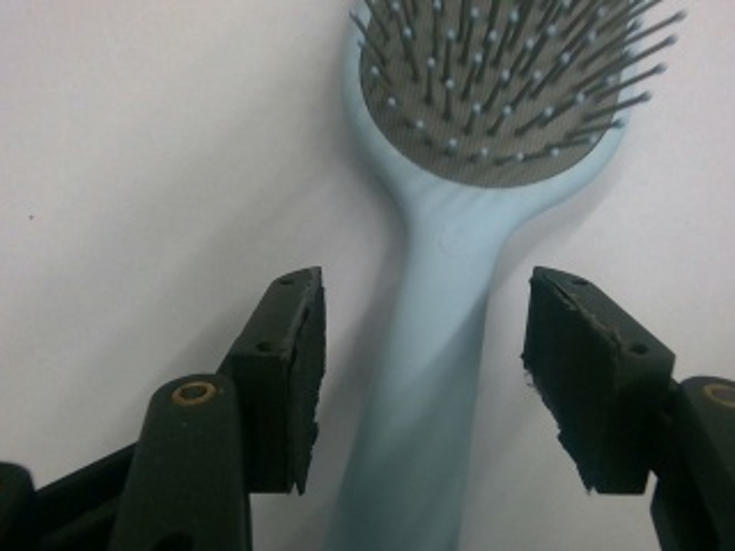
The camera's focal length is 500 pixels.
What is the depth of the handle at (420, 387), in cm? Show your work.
Real size: about 1.9 cm
Edges: (374, 380), (474, 396)
Apparent size = sqrt((474 - 374)^2 + (396 - 380)^2) = 101 px
Depth = focal length * real size / apparent size = 500 * 1.9 / 101 = 9.4 cm
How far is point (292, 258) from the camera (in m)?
0.134
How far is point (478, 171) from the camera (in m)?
0.113
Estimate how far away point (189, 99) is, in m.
0.142
